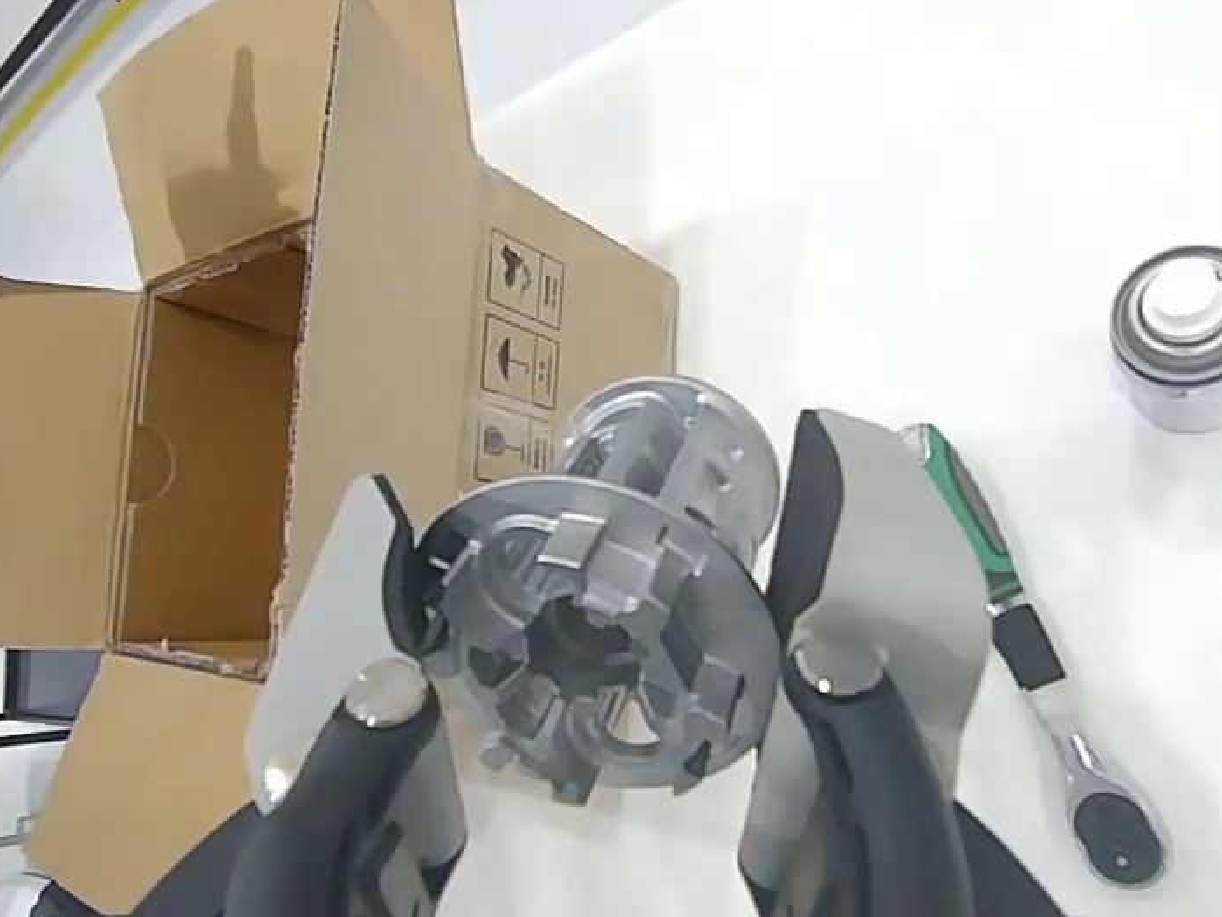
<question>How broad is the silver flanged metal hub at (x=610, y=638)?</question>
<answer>I'd say 1.7 inches.</answer>
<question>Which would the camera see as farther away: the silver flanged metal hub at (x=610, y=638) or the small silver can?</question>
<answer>My answer is the small silver can.</answer>
